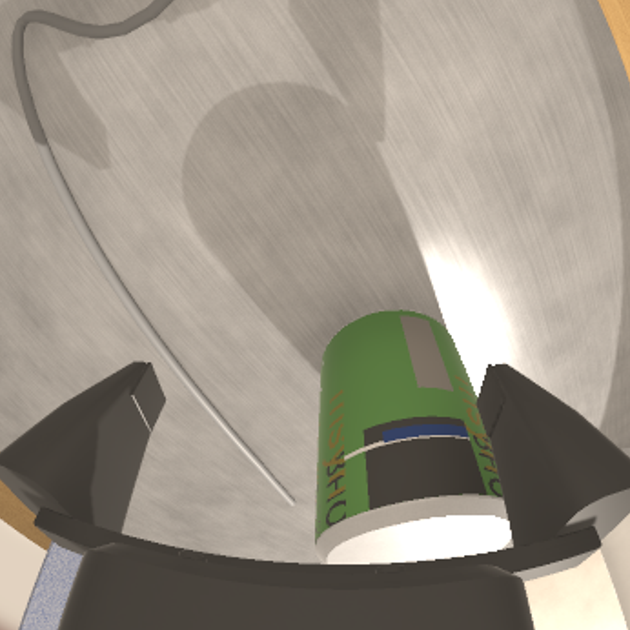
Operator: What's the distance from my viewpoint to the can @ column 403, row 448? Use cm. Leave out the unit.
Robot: 11.2
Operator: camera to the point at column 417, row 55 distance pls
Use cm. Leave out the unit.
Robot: 11.9
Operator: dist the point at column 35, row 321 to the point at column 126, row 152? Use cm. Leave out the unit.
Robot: 14.0
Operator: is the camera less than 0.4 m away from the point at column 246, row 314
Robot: Yes.
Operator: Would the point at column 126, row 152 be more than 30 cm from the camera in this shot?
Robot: No.
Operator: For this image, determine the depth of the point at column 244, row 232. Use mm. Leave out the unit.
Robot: 166
